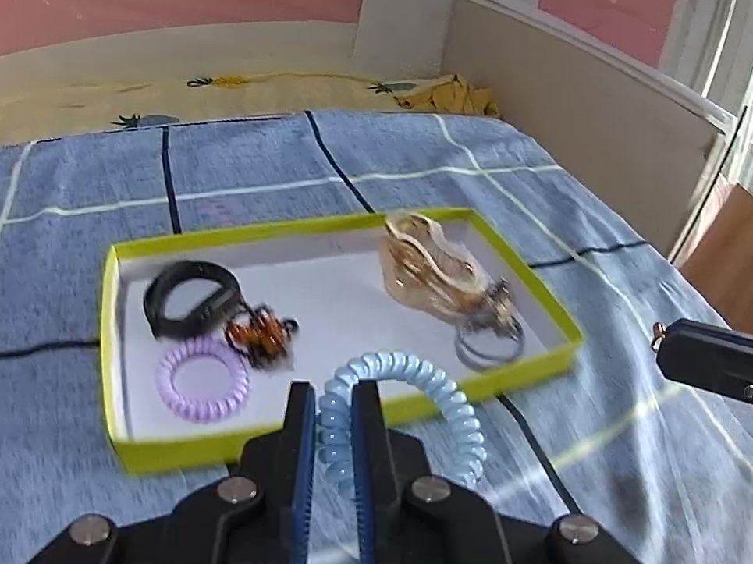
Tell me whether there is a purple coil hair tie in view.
Yes, there is a purple coil hair tie in view.
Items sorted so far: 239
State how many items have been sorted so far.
So far, 239 items have been sorted.
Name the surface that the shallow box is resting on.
A blue cloth with crossing lines
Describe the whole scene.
A shallow box with yellow-green sides sits on a blue cloth patterned with dark and pale lines. Inside it are a black band, a purple coil, and a few other small items, including a beige one. In front, dark gripper fingers are at a light blue coil, and a yellowish fabric lies behind.
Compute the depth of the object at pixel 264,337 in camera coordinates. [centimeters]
26.1 centimetres.
